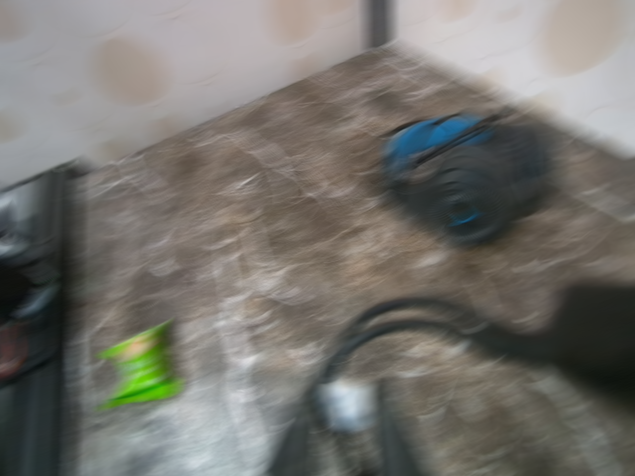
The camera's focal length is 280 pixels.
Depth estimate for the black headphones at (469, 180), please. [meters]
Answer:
roughly 0.249m
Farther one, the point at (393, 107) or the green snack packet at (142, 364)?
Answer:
the point at (393, 107)
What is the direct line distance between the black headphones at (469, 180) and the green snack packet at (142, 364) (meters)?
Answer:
roughly 0.348m
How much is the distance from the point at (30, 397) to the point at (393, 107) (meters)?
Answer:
roughly 0.604m
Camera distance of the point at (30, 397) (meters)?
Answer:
roughly 0.319m
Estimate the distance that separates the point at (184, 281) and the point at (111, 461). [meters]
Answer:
roughly 0.167m
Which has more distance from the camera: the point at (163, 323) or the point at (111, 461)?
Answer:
the point at (163, 323)
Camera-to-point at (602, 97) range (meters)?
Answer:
roughly 0.363m
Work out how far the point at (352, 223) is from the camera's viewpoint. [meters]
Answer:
roughly 0.363m
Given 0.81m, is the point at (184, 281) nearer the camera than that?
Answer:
yes
